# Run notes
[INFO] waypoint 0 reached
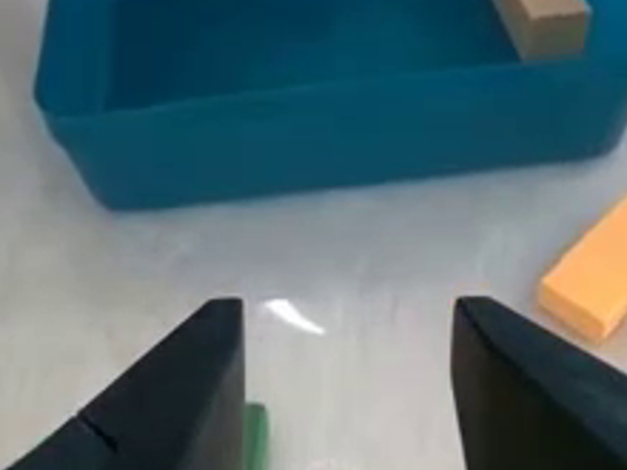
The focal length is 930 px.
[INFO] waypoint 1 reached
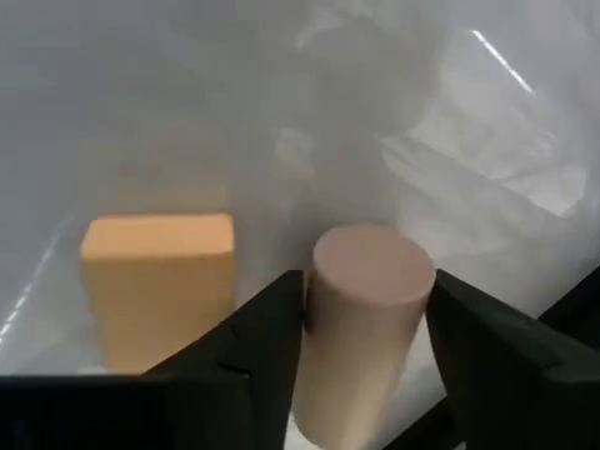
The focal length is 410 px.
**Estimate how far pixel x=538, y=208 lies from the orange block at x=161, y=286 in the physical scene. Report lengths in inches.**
That's roughly 4.2in.

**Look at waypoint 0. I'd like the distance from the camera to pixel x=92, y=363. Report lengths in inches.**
Pixel x=92, y=363 sits about 14.1in away.

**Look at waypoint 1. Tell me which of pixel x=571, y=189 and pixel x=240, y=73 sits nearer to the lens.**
I'd say pixel x=240, y=73.

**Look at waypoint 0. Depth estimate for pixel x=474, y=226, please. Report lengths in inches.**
About 15.2in from the camera.

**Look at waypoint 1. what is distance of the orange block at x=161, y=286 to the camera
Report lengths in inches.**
3.9in, roughly.

